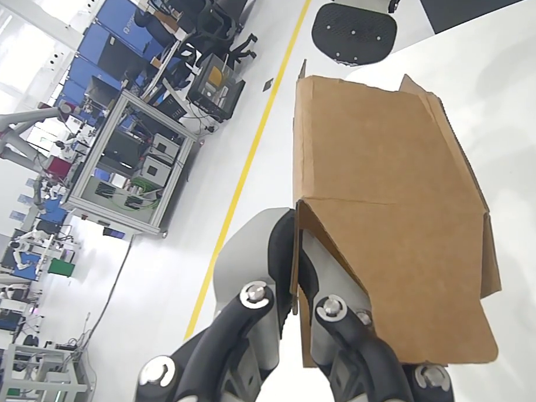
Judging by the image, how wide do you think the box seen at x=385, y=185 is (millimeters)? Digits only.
80

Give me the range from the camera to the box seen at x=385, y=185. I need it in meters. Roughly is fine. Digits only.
0.11

